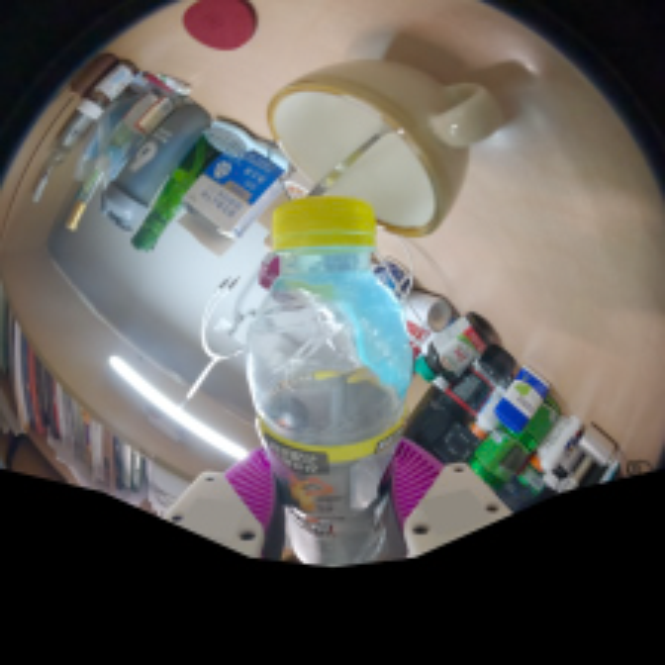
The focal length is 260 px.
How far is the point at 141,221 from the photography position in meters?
0.33

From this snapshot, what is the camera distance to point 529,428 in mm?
302

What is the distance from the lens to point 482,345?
0.33 meters

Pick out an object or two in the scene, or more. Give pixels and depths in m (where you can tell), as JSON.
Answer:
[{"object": "cream-white cup", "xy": [381, 141]}, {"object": "yellow cap", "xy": [325, 224]}, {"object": "pale table", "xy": [120, 298], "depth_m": 0.515}, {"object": "clear plastic water bottle", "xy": [322, 351]}, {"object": "red disc", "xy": [224, 19]}]

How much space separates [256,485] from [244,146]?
39.3 centimetres

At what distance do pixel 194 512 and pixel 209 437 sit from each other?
0.39 m

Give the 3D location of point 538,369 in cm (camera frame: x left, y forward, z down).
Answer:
(-29.1, 27.8, 5.5)

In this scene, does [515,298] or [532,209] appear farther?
[515,298]

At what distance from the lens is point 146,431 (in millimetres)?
315

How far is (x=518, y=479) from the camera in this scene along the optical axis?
420mm

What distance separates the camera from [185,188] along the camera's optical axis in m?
0.35

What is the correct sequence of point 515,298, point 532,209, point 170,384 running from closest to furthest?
point 532,209 < point 515,298 < point 170,384

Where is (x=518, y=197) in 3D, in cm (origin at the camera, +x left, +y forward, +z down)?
(-11.3, 11.1, -8.2)

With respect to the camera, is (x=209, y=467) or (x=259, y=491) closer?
(x=259, y=491)

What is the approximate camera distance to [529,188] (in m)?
0.10

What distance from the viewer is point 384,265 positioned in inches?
15.85

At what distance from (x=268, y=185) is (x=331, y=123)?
0.26 m

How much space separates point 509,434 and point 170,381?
28.73 inches
